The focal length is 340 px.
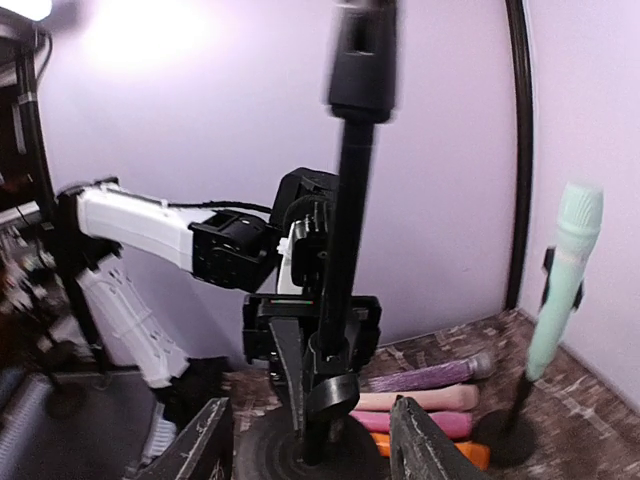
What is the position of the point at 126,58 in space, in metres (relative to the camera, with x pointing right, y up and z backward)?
(-0.329, 0.326, -0.491)

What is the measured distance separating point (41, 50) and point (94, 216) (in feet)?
1.427

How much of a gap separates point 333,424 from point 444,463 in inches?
5.51

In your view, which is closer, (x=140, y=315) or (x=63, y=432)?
(x=140, y=315)

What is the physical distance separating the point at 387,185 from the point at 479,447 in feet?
1.600

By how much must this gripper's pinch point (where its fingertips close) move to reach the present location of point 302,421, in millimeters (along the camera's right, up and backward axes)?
(-5, -51, -83)

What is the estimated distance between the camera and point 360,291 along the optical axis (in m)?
0.711

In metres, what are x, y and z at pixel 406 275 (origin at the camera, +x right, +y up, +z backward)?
(0.207, -0.074, -0.717)

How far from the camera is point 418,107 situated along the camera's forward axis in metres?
0.609

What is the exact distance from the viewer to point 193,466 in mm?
65

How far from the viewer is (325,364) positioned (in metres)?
0.148

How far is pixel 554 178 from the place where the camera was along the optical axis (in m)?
0.588

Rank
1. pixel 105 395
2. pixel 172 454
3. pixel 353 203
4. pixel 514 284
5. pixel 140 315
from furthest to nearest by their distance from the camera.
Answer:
pixel 514 284, pixel 105 395, pixel 140 315, pixel 353 203, pixel 172 454

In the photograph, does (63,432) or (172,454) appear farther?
(63,432)

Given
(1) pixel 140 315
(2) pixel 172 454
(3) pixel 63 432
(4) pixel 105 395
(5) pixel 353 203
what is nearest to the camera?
(2) pixel 172 454

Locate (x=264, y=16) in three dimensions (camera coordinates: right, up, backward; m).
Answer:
(-0.081, 0.394, -0.510)

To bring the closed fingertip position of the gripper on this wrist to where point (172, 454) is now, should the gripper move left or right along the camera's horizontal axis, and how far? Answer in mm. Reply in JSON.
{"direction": "left", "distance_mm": 32}

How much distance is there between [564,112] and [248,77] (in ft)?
2.010

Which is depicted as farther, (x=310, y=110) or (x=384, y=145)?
(x=384, y=145)

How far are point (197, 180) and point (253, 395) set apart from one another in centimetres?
41.3

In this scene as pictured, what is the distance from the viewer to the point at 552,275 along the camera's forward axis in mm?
268

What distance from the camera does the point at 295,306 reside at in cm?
23.3

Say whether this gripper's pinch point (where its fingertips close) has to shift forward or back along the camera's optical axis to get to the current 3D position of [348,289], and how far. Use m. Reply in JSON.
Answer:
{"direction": "forward", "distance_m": 0.044}

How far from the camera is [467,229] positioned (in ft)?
2.331

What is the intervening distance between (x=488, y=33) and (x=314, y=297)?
2.310ft

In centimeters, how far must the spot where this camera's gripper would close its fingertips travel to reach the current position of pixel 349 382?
5.4

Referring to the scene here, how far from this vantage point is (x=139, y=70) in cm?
50.4
